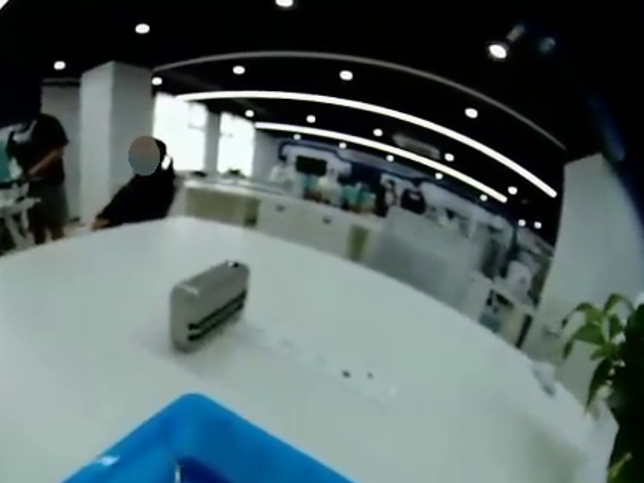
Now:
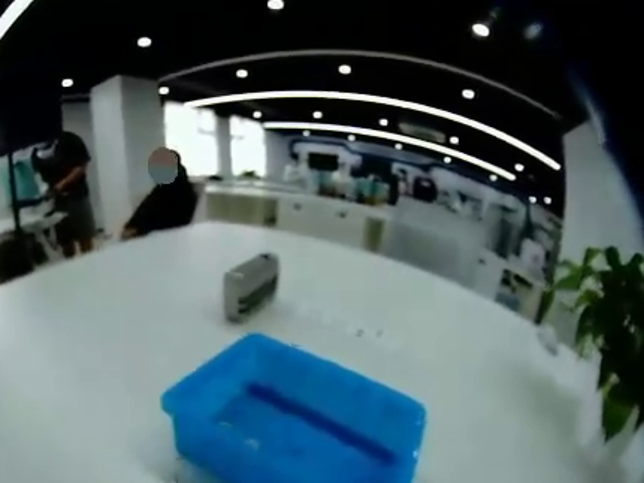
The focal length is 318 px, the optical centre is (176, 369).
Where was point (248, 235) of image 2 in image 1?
[225, 234]
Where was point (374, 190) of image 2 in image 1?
[360, 199]
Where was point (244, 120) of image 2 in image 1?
[235, 118]
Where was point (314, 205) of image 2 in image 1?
[298, 209]
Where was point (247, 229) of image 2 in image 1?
[224, 228]
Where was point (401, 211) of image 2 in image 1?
[392, 223]
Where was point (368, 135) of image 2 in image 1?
[360, 144]
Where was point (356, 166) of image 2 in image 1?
[344, 174]
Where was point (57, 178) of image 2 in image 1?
[31, 163]
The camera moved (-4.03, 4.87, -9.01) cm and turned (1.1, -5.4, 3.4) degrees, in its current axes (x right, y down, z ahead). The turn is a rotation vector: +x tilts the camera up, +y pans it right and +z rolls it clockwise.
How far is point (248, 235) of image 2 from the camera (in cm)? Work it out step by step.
In image 1: (225, 234)
Lens distortion: too large to triangulate
Depth ≈ 86.5 cm
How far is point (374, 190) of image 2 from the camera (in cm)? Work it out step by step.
In image 1: (360, 199)
Lens distortion: too large to triangulate
Depth ≈ 347.6 cm
